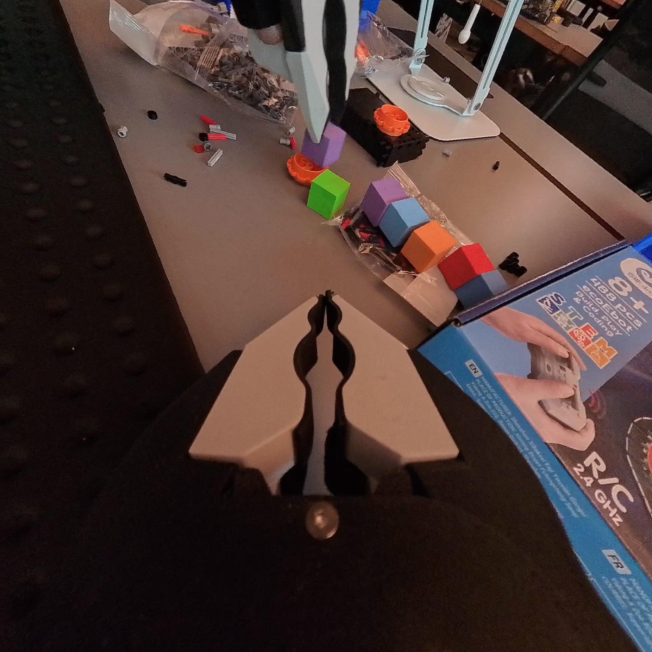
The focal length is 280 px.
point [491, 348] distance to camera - 0.14 m.
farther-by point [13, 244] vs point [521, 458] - 0.08 m.
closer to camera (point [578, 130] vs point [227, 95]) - Point [227, 95].
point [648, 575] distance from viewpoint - 0.11 m.
